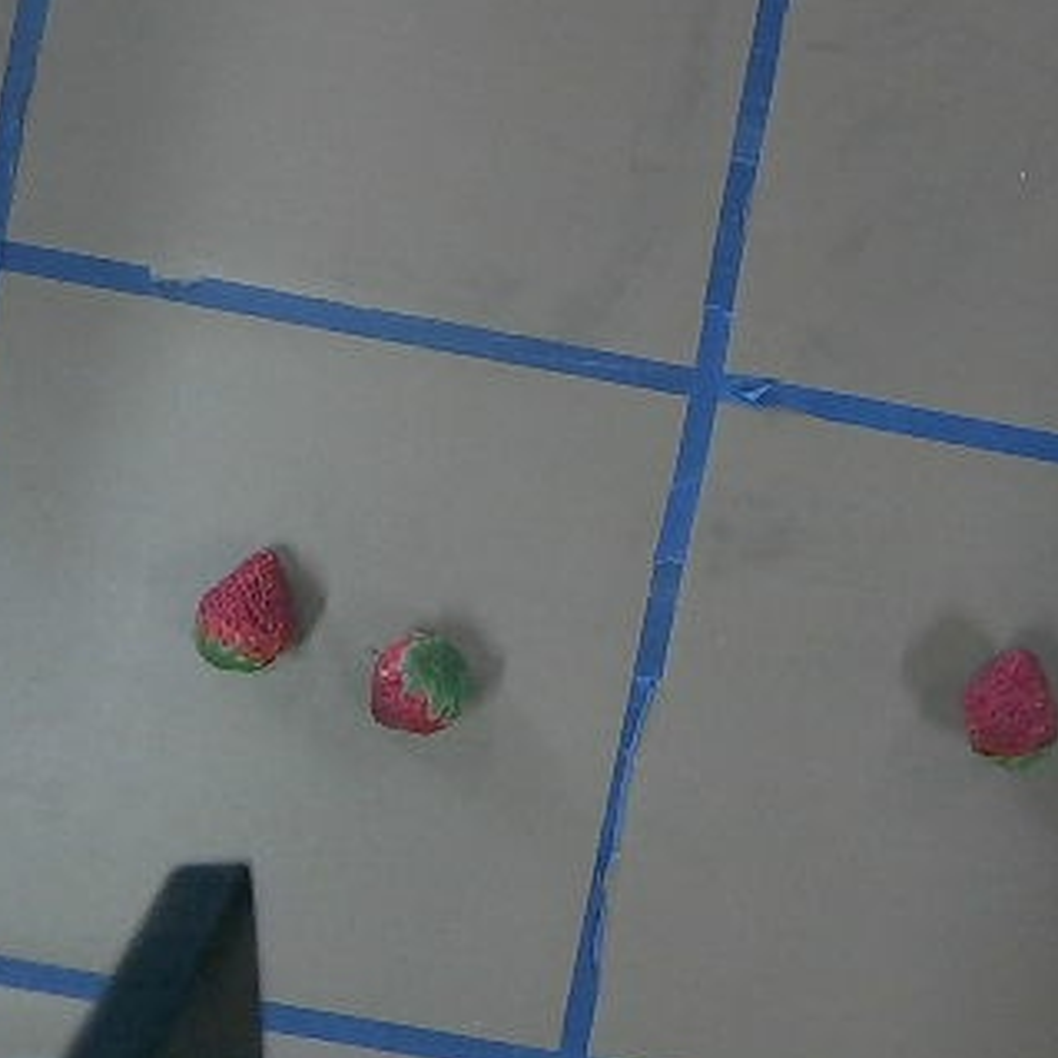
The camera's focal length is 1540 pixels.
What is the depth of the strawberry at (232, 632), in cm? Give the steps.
True span ≈ 3.5 cm
Edge pixels: (203, 657), (287, 587)
Span in pixels = √((287 - 203)² + (657 - 587)²) = 109 px
Depth = focal length · true span / span in pixels = 1540 · 3.5 / 109 = 49.4 cm
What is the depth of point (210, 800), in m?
0.518
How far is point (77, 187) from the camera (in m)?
0.511
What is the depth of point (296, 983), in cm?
52.0
